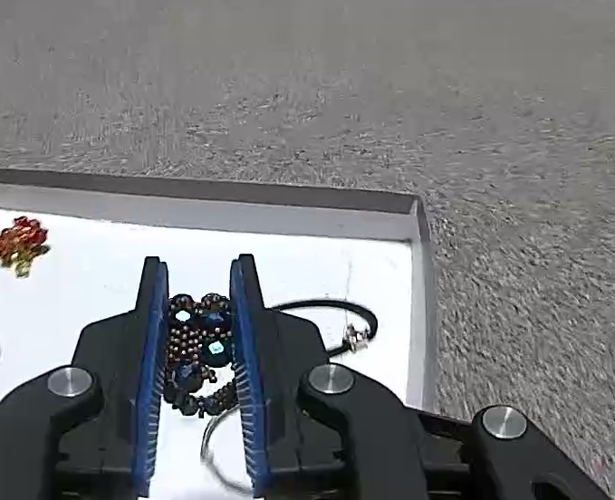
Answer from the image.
> Tell me if the point at (11, 441) is beyond 31 millimetres from the camera.
A. No
B. Yes
B.
> Taking 190 millimetres as the threshold, is the point at (356, 75) beyond it from the camera?
A. No
B. Yes
B.
> the point at (379, 197) or the point at (524, 378) nearer to camera
A. the point at (524, 378)
B. the point at (379, 197)
A.
> From the camera's point of view, which is nearer: the point at (57, 405) or the point at (517, 235)?
A. the point at (57, 405)
B. the point at (517, 235)
A.
